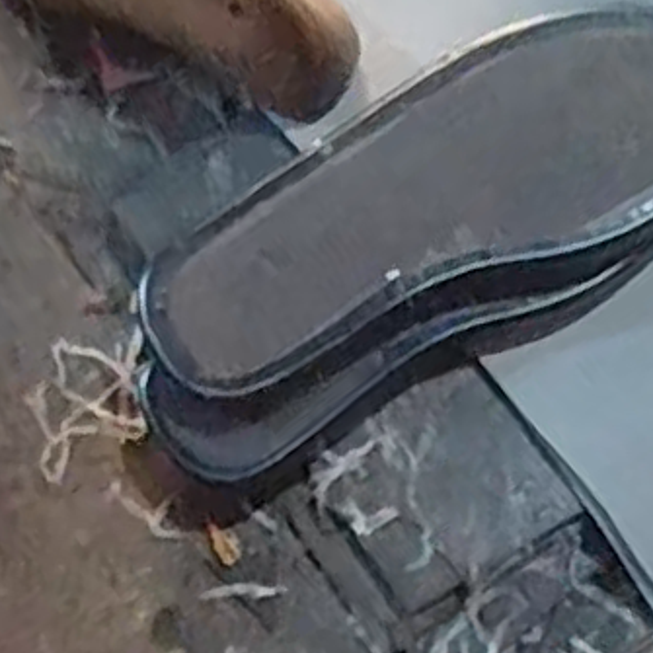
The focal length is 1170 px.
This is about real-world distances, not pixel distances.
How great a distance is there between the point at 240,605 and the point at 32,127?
0.258m

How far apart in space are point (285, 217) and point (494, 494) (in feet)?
0.482

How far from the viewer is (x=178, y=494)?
0.514m

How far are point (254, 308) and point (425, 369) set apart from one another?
8.2 cm

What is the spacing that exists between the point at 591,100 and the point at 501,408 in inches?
5.23

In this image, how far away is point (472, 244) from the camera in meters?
0.468

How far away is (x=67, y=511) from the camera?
0.522 metres

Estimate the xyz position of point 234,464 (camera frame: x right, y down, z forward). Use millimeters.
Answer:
(-38, 57, 481)

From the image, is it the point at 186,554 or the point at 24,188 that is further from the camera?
the point at 24,188

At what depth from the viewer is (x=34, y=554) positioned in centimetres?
52.0

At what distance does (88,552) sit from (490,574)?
176 millimetres

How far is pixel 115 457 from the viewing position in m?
0.525

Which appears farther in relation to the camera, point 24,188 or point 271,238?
point 24,188

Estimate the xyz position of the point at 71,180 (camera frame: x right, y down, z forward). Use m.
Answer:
(-0.124, -0.070, 0.580)

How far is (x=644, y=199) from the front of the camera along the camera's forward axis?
0.469 m

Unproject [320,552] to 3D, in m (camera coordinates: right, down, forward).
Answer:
(-0.003, 0.098, 0.502)

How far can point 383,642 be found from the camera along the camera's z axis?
0.497 metres

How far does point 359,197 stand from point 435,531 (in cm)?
14.6

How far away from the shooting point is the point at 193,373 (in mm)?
471

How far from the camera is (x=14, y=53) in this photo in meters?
0.598
